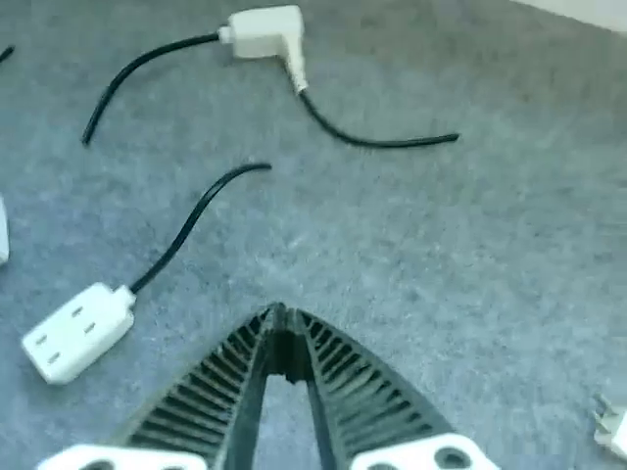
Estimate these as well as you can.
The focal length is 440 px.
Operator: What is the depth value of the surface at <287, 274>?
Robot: That's 10.9 in.
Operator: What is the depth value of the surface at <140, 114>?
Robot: That's 12.6 in.
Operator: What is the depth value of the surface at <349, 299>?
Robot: That's 10.7 in.
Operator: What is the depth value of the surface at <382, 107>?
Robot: That's 13.2 in.
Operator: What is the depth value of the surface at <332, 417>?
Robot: That's 3.4 in.
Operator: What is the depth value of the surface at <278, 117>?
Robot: That's 12.8 in.
